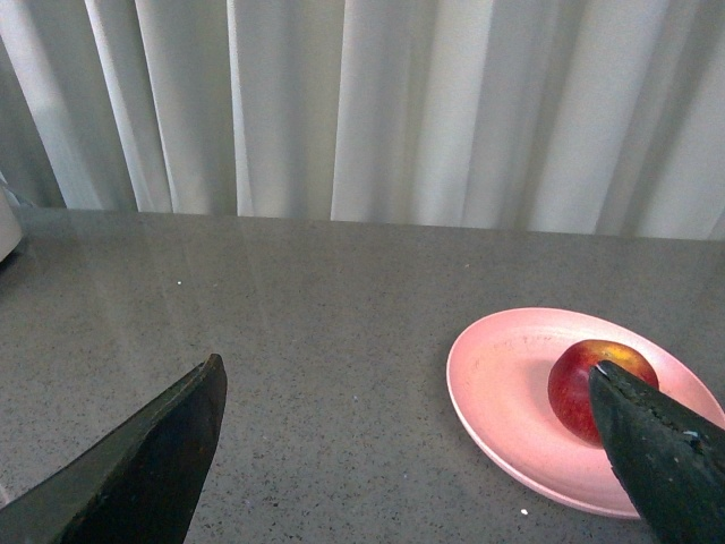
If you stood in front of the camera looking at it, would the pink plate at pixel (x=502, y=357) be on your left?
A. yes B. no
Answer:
A
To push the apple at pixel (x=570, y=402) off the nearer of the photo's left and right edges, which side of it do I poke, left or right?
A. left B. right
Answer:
A
